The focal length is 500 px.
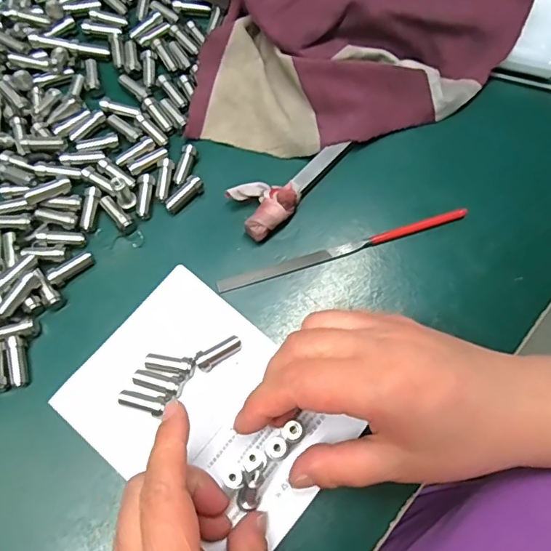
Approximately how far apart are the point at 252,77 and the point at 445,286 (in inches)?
7.28

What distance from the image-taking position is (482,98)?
33.8 cm

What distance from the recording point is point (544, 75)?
0.343 metres

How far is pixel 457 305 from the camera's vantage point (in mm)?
295

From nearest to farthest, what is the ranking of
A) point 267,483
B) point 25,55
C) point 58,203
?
point 267,483
point 58,203
point 25,55

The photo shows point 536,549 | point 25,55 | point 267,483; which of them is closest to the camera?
point 536,549

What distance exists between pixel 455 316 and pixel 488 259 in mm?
44

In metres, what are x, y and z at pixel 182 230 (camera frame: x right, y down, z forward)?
(-0.057, -0.028, 0.308)

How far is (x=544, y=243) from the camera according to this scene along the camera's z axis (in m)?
0.311

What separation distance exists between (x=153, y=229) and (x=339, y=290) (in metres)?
0.119

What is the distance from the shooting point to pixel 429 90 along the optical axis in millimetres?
324

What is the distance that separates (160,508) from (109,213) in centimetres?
17.8

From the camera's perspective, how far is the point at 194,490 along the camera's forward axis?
228mm

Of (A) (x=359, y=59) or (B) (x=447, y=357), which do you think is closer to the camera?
(B) (x=447, y=357)

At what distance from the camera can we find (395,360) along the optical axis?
21.1 centimetres

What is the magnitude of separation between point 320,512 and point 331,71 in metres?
0.263

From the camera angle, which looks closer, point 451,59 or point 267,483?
point 267,483

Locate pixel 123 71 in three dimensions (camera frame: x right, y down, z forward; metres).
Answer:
(-0.103, -0.139, 0.338)

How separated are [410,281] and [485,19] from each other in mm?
183

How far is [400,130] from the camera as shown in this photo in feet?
1.083

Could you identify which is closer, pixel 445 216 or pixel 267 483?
pixel 267 483

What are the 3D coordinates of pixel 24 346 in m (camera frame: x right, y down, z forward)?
(-0.140, 0.040, 0.277)

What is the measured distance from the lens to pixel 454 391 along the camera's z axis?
209mm
